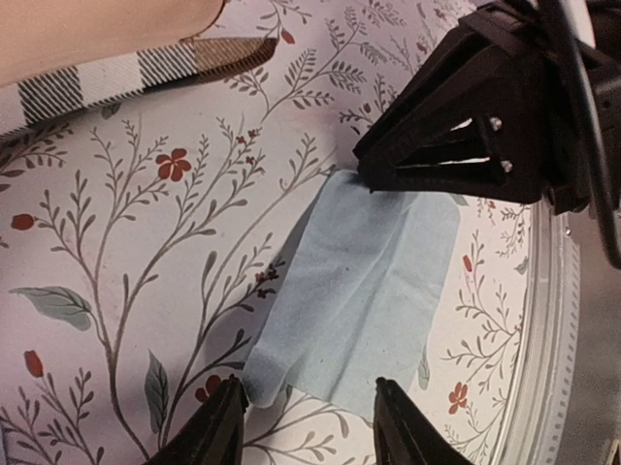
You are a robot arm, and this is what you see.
**Is the cloth at <369, 292> out past 200 millimetres from the camera? (yes/no)**
No

**What's the straight distance from the cloth at <369, 292> over to the spot at <236, 220>?**
67 millimetres

**Looking at this photo, is the spot at <189, 302> farther from the camera than the spot at <378, 145>? (yes/no)**
No

**How far into the scene is the spot at <153, 433>, counting from the camera?**
91 millimetres

**From where this photo was taken, how far away is the spot at <386, 177>?**
146 millimetres

**From the camera's viewpoint, is the spot at <236, 220> closer in than the spot at <407, 272>? (yes/no)**
Yes

**How far is the spot at <239, 84> from where the picture was taken?**
142 millimetres

